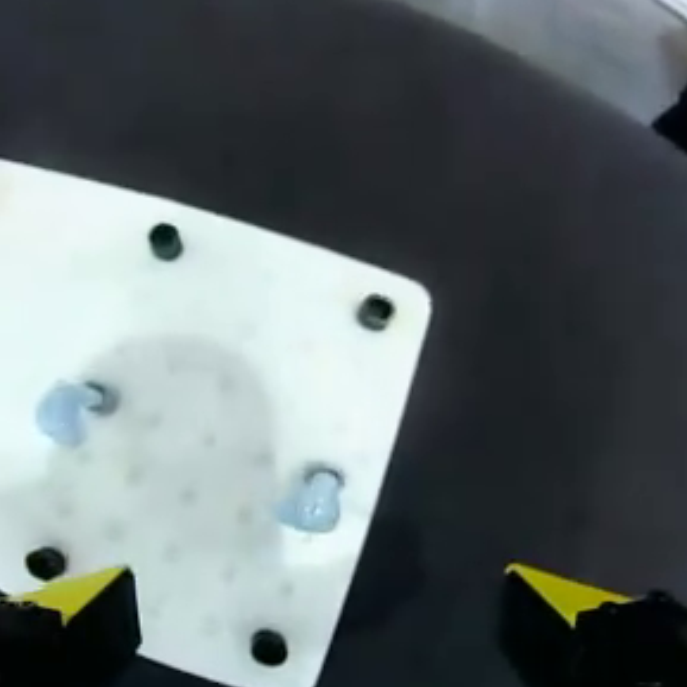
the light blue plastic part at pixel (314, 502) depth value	6 inches.
